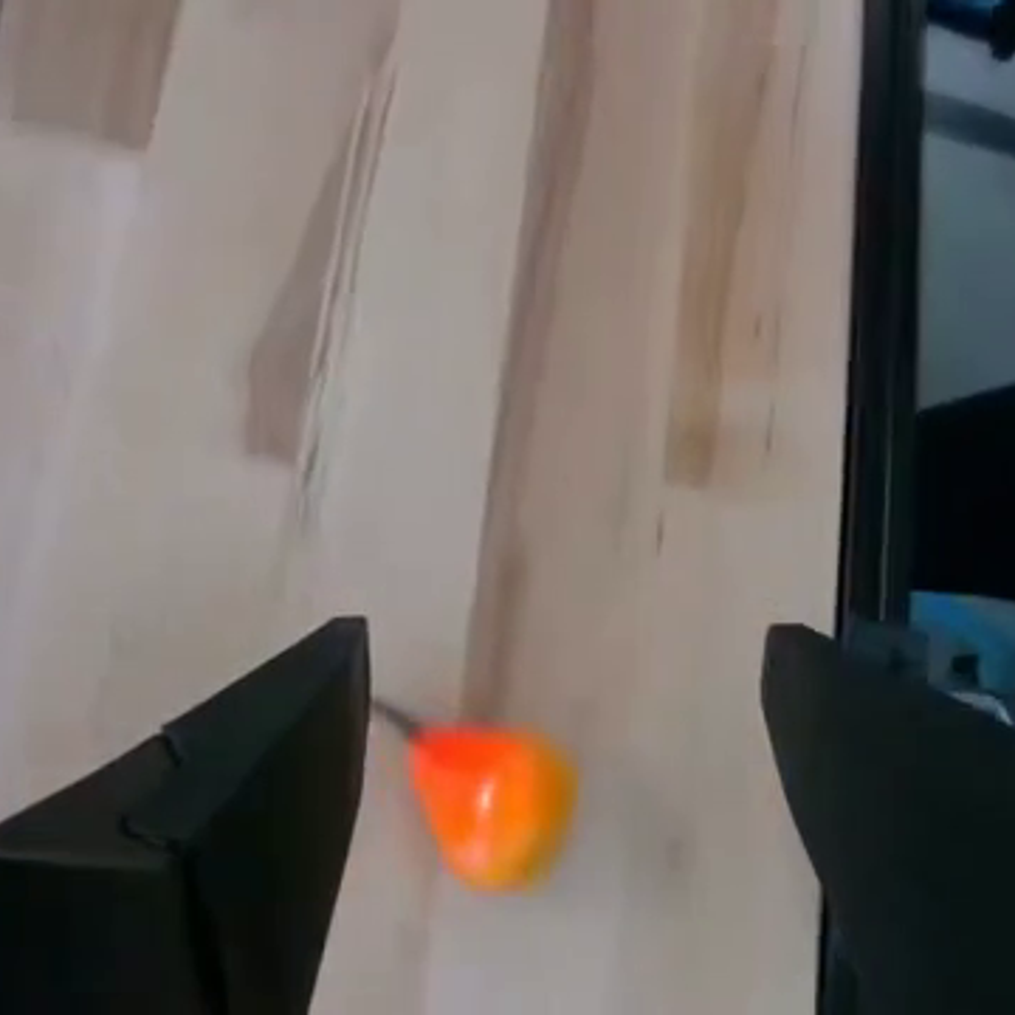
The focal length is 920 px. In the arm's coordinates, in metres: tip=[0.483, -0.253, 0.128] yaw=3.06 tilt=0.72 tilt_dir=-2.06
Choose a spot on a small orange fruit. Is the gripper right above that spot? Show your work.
Small orange fruit: at (491, 804)
Spot straight below the gripper: (382, 733)
Gap right in the picture: about 0.017 m
Gap up in the picture: about -0.016 m
Picture right, in the arm's axes = (cos(yaw), sin(yaw)) = (cos(3.06), sin(3.06)) = (-0.997, 0.082)
Picture up, in the arm's axes = (-sin(yaw), cos(yaw)) = (-0.082, -0.997)
Move = gap right * picture right + gap up * picture up = 0.017 * (-0.997, 0.082) + (-0.016) * (-0.082, -0.997) = (-0.016, 0.017) m
Target = tip + move = (0.483, -0.253) + (-0.016, 0.017) = (0.467, -0.236) m
Distance to move = sqrt((-0.016)^2 + 0.017^2) = 0.023 m
Lined up (within 0.02 m)? 0.023 >= 0.02, so no
